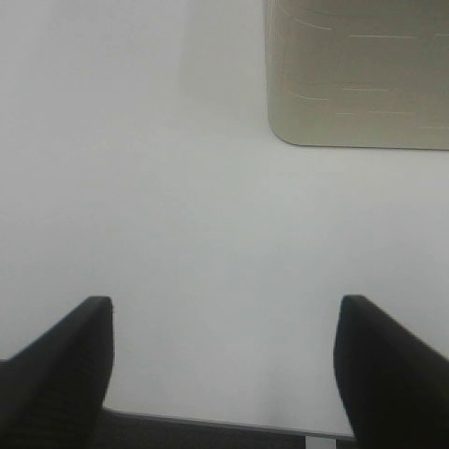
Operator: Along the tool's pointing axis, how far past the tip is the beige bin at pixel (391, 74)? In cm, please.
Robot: Approx. 24.3cm.
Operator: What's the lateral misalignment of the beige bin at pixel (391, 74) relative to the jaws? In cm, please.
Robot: Around 12.3cm right.
